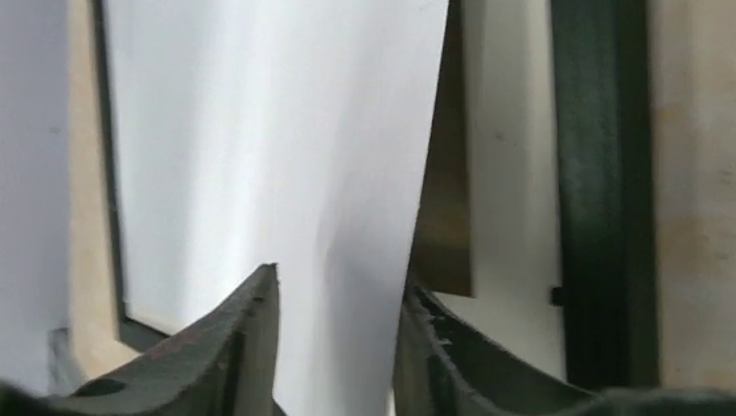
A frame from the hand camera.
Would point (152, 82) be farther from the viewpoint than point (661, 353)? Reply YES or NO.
YES
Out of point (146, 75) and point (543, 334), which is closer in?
Point (543, 334)
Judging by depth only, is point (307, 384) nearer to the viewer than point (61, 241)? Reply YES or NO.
YES
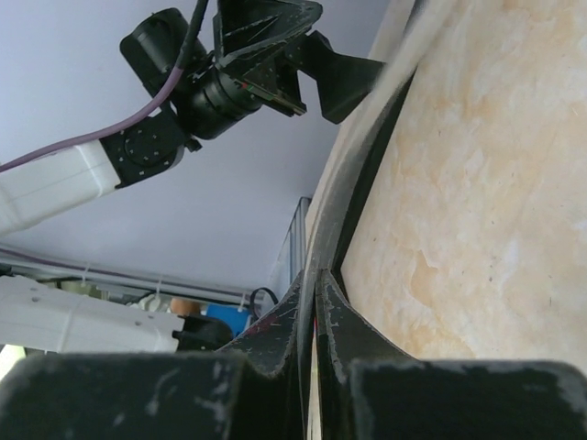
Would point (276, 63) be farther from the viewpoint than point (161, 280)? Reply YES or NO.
NO
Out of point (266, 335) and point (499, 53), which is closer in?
Point (266, 335)
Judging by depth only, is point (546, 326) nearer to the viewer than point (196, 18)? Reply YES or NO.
YES
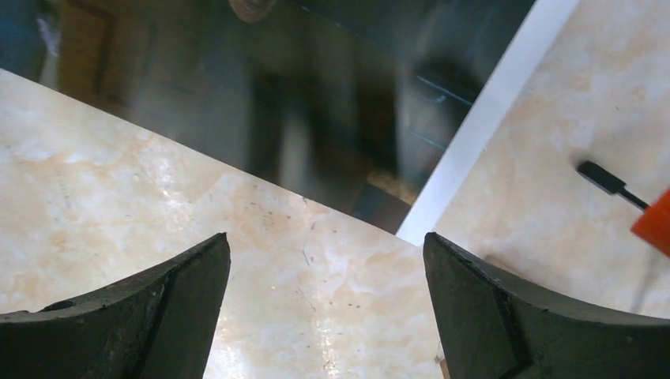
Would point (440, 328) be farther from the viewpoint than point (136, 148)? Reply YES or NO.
NO
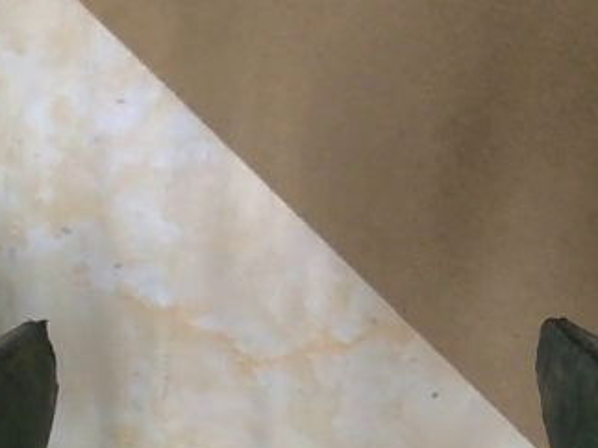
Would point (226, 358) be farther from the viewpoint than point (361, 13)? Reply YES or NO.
YES
